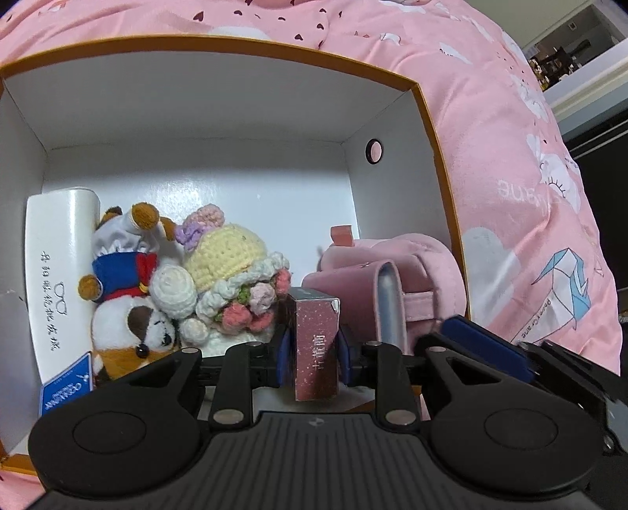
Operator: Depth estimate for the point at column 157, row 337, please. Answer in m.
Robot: 0.143m or so.
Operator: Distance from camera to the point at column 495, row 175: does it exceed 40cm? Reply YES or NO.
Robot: NO
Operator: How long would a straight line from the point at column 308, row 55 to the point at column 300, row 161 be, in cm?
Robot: The distance is about 12.0cm.
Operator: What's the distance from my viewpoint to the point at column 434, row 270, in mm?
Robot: Looks like 162mm.
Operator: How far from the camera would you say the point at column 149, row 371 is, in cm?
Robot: Roughly 7.5cm.
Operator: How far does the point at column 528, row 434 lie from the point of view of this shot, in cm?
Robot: I'd say 4.5cm.
